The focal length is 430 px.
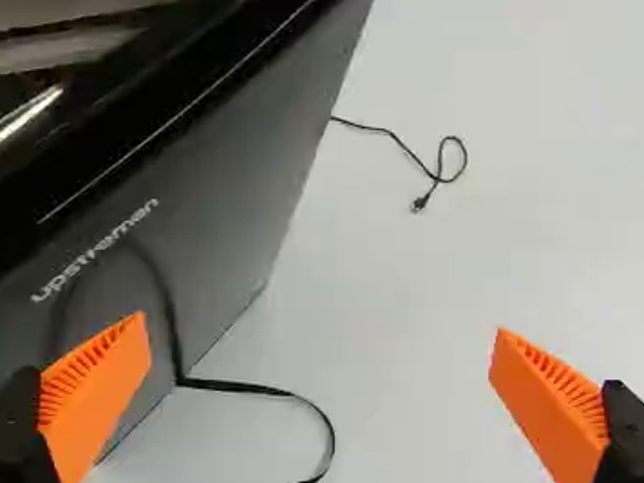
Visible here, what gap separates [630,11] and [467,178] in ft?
3.827

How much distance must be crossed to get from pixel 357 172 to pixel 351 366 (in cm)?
49.6

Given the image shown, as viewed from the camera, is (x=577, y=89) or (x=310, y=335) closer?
(x=310, y=335)

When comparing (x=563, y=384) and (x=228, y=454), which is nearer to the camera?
(x=563, y=384)

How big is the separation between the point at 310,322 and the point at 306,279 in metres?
0.101

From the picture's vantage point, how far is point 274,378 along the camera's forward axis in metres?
0.924

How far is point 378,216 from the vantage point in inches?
43.97

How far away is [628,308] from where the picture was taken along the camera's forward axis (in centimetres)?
117.1

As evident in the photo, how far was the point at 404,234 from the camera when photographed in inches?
43.80

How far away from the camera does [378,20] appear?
54.15 inches

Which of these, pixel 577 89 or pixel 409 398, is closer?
pixel 409 398

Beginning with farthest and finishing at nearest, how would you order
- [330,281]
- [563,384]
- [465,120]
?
[465,120] → [330,281] → [563,384]

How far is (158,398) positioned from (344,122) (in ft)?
2.708

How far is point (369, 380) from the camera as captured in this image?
962 mm

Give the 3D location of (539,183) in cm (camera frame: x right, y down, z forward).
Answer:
(63.9, -16.8, 126.6)

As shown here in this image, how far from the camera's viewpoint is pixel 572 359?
42.57 inches

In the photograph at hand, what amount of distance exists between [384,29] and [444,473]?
1242 mm

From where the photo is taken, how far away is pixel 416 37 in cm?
137.7

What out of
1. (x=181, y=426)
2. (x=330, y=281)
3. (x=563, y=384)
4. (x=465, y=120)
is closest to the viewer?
(x=563, y=384)

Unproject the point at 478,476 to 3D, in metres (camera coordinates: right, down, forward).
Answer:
(0.337, 0.510, 0.931)

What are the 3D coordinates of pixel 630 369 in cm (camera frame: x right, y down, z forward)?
(79.4, 33.3, 110.4)

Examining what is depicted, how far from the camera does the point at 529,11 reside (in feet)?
5.034

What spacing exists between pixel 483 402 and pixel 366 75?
0.941m
